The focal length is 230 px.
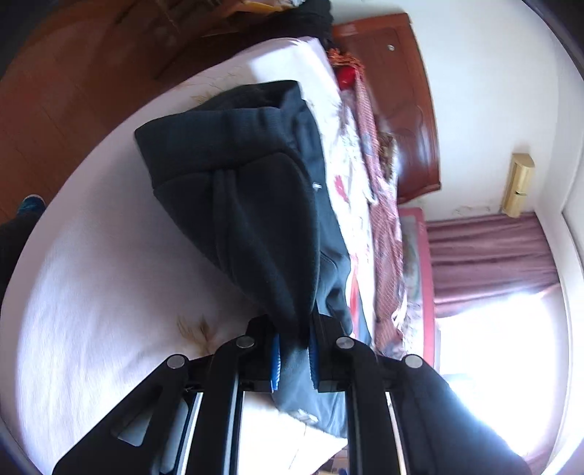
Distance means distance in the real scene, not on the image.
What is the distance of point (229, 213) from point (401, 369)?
0.324ft

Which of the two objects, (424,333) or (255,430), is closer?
(255,430)

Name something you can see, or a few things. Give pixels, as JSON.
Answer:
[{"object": "pants", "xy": [237, 190]}]

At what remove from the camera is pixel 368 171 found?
43.37 inches

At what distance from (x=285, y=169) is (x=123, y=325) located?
13.0 centimetres

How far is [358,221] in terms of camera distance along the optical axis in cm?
76.1

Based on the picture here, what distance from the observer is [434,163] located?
176.7 cm

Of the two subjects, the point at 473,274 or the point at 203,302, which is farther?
the point at 473,274

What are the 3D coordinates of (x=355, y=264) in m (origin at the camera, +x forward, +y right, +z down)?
(0.645, 0.192, 0.056)

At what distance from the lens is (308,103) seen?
44.6cm

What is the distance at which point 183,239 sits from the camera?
0.146 meters

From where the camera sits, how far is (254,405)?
0.186 m

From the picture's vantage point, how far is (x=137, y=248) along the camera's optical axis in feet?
0.370

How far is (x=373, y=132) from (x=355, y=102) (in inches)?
8.20

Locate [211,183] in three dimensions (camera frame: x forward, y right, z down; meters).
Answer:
(0.107, -0.041, -0.032)

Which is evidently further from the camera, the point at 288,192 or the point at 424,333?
the point at 424,333

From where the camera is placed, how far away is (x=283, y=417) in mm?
225
